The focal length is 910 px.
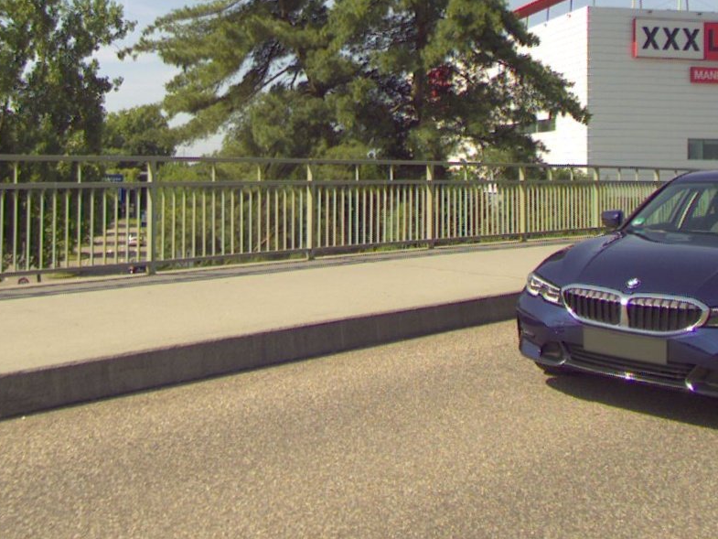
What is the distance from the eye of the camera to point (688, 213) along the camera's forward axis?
8135 mm

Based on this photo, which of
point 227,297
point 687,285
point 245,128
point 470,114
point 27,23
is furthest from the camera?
point 27,23

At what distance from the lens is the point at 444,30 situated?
1995 cm

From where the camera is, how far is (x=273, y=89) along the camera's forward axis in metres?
23.3

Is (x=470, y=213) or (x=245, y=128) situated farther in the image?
(x=245, y=128)

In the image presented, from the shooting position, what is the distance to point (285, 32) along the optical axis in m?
22.2

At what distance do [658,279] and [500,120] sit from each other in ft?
50.8

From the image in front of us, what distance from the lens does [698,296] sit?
567 centimetres

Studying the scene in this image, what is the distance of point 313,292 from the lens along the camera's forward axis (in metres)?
8.44

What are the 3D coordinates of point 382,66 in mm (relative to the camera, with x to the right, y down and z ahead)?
(527, -4347, 20238)

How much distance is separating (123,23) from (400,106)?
2832 cm

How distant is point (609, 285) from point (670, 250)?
1.60 ft

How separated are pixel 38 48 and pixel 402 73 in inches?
1048

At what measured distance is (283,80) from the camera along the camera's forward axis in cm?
2337

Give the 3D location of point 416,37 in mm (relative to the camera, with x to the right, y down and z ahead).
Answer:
(1465, -5614, 23023)

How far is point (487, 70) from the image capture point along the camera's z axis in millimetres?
21678

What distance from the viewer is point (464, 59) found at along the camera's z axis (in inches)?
852

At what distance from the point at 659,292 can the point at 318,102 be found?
16849mm

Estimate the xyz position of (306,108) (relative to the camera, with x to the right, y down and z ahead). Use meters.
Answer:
(-1.25, -3.77, 22.11)

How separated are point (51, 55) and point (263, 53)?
871 inches

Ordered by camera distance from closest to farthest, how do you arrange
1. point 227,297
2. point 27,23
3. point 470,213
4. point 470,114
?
point 227,297, point 470,213, point 470,114, point 27,23

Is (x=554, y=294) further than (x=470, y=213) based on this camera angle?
No

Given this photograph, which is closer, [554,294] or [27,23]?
[554,294]
